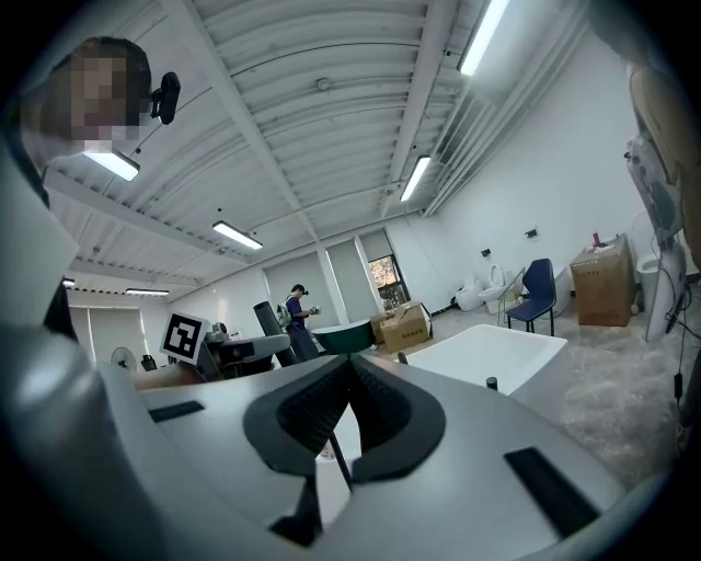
I need to know if the surface at (360, 346) is closer than 7 m to the camera. Reply YES or NO.
=> YES
Now determine: the surface at (450, 233) or the surface at (450, 355), which is farther from the camera?
=> The surface at (450, 233) is deeper.
What's the range from the camera to the surface at (237, 318)? No need to be exact.
=> Its depth is about 3.5 m.
